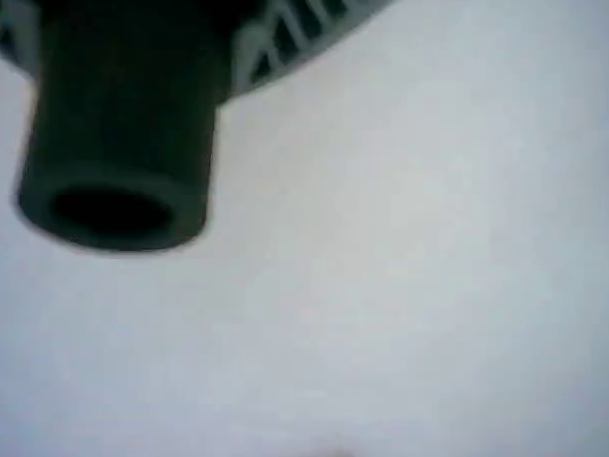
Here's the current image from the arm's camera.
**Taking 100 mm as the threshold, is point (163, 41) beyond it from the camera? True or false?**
False

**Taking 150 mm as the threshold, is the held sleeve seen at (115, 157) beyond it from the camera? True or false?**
False

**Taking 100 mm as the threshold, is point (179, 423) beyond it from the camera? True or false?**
True

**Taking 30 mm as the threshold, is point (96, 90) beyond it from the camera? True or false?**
True

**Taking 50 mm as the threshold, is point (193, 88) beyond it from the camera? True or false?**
True

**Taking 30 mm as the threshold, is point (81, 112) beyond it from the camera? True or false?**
True

